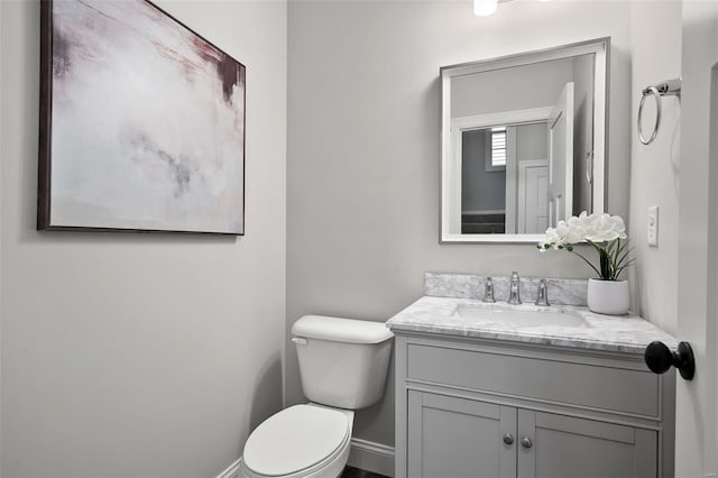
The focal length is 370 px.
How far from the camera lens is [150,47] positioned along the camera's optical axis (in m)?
1.21

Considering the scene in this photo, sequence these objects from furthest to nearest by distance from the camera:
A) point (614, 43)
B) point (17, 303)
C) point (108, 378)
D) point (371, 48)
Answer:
point (371, 48), point (614, 43), point (108, 378), point (17, 303)

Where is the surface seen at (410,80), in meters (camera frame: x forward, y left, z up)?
(1.75, -0.24, 0.74)

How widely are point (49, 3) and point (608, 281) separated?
6.09 ft

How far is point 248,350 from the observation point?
1.74 m

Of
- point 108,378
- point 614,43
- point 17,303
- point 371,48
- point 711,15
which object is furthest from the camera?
point 371,48

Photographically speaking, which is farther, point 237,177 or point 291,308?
point 291,308

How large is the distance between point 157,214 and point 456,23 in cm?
147

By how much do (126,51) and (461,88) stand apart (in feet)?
4.21

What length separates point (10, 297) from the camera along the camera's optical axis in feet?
2.97

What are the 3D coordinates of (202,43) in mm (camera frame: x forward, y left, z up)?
(1417, 593, 741)

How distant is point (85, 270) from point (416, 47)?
1584mm

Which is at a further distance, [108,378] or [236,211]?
[236,211]

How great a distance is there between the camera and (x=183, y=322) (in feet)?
4.54

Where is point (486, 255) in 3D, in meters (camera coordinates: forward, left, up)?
(1.63, -0.55, -0.07)

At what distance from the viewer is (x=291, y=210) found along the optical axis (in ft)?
6.59

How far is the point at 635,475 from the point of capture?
986mm

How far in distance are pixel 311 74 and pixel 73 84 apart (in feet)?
3.87

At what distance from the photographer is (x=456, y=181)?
66.4 inches

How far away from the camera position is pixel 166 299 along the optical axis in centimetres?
131

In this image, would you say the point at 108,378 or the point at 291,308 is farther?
the point at 291,308

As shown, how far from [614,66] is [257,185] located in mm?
1560

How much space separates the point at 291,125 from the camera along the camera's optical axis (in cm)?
200
